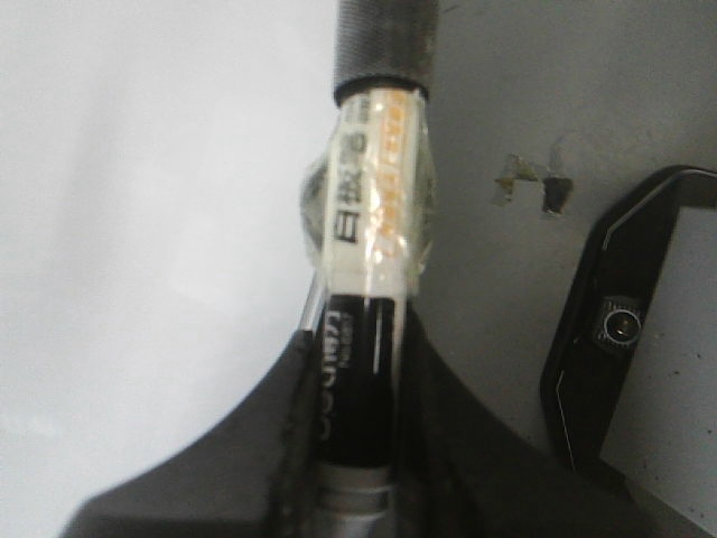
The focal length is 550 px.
[request] Okay, the spot at (553,260) versus the spot at (261,439): which one's closer to the camera?
[reply] The spot at (261,439)
[request] Given the spot at (429,330) and the spot at (257,386), return the one closer to the camera.
[reply] The spot at (257,386)
[request] Distance, the spot at (429,330) to the spot at (421,423)?
[reply] About 96 cm
[request] Give an estimate of the distance between the spot at (578,226) and the spot at (261,439).
[reply] About 98 cm
[request] How much is the distance from the spot at (553,260) to the spot at (472,306)?
[reply] About 16 cm
[request] What's the range from the camera to the spot at (421,423)?
[reply] About 9 cm
[request] i need the depth for the spot at (472,306)
[reply] About 101 cm
